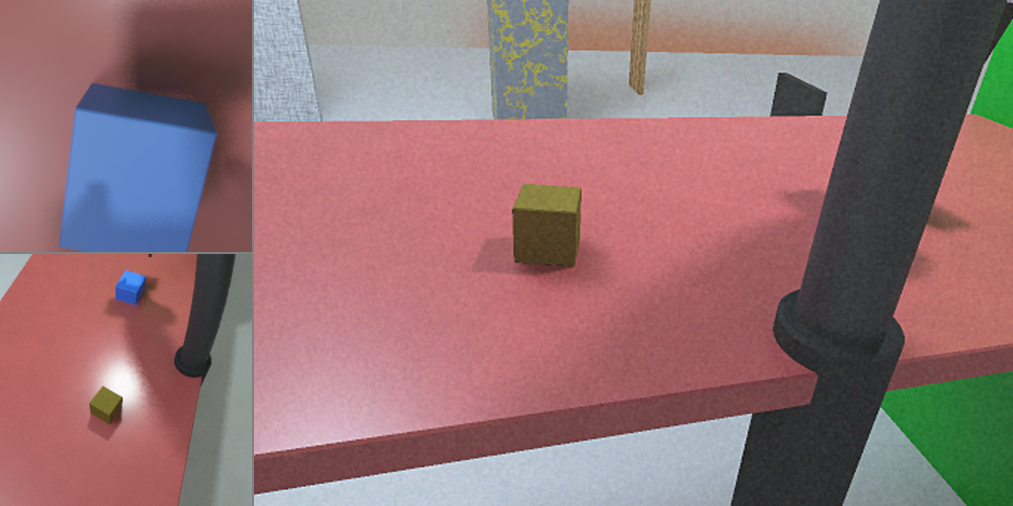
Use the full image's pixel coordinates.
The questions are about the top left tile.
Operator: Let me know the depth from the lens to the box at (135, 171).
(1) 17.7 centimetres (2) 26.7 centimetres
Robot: (1)
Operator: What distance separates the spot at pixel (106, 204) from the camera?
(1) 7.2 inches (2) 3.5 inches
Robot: (1)
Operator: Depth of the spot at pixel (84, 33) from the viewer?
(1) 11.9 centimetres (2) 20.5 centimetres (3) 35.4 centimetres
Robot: (2)
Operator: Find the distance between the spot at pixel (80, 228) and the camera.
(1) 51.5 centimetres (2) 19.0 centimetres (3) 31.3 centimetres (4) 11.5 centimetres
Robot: (2)
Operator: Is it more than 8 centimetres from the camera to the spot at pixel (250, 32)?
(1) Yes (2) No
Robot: (1)
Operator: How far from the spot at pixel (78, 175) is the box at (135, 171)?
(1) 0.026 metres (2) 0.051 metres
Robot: (1)
